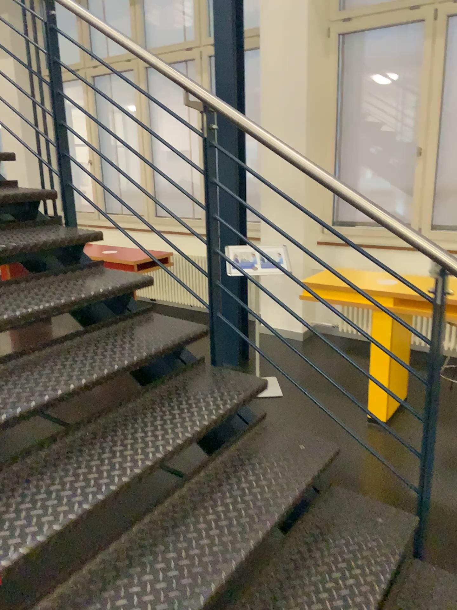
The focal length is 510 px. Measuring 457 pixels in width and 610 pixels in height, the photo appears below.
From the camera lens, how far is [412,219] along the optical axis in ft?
14.2

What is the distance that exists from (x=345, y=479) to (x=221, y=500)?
1.36m

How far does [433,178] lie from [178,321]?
3.02 metres

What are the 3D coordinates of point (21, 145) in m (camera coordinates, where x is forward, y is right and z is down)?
(2.54, -1.04, -0.77)

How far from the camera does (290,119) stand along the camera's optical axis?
4.47m

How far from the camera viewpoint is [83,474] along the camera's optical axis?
135cm

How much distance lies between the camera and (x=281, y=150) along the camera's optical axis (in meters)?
1.53

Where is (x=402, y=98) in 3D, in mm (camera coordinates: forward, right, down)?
(4258, 1472, -1688)

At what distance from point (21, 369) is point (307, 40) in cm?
396

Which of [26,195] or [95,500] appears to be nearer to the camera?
[95,500]

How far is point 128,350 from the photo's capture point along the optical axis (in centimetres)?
178

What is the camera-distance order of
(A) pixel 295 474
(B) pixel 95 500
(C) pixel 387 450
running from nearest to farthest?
(B) pixel 95 500 < (A) pixel 295 474 < (C) pixel 387 450

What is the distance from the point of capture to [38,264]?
2248 millimetres

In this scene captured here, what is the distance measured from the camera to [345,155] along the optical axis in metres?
4.66

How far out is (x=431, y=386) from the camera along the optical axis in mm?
1619

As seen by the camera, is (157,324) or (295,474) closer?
(295,474)

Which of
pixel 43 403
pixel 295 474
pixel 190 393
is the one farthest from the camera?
pixel 190 393

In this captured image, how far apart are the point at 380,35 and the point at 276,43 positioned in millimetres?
881

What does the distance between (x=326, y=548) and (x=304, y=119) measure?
385 cm

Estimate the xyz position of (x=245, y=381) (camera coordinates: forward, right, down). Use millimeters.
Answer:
(2031, 71, 333)

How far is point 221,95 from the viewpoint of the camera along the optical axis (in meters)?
3.69

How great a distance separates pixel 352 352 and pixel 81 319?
2600mm

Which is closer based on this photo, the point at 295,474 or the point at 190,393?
the point at 295,474
